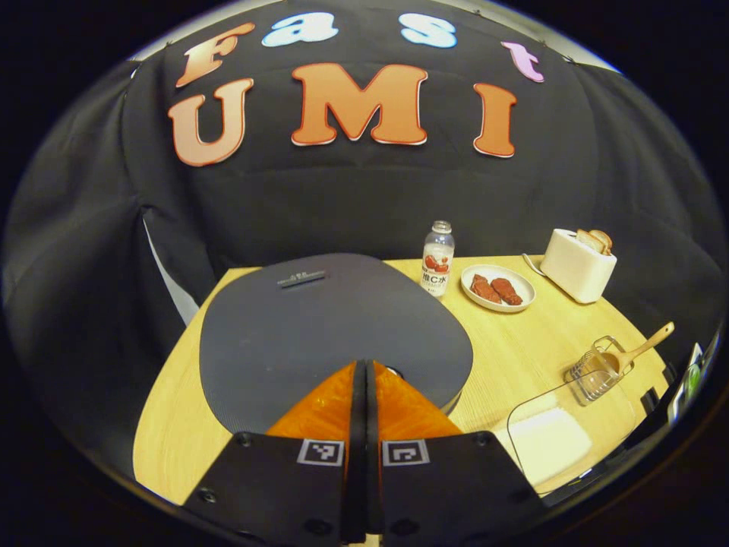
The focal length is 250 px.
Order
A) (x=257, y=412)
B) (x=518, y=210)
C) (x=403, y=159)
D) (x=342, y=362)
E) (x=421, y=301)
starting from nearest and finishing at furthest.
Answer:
(x=257, y=412)
(x=342, y=362)
(x=421, y=301)
(x=403, y=159)
(x=518, y=210)

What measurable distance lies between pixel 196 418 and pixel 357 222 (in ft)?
2.106

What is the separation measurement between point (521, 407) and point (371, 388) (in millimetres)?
302

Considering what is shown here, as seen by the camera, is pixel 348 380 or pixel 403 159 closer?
pixel 348 380

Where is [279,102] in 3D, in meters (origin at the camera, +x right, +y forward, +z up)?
(-0.217, 0.446, 0.501)

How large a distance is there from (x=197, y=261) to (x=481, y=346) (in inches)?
37.68

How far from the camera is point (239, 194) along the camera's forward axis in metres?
0.596

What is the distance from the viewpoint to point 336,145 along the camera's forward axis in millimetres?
537

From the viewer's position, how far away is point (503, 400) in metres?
0.265

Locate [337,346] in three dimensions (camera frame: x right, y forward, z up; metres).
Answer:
(-0.019, 0.167, -0.060)

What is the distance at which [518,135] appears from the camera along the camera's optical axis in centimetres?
52.0

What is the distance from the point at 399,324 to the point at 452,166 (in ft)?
1.943

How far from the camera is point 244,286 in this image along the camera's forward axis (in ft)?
0.784

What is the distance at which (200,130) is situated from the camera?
17.96 inches

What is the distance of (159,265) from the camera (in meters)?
0.690

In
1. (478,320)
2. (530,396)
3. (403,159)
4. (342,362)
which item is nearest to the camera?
(342,362)

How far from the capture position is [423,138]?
1.754 feet

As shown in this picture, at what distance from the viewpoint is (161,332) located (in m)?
0.681

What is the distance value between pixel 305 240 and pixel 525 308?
0.613 m

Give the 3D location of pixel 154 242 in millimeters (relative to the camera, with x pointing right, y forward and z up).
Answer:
(-770, 638, 132)

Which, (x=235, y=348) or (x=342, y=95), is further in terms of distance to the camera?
(x=342, y=95)

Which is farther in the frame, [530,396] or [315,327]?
[530,396]

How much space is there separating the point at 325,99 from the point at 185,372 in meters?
0.754
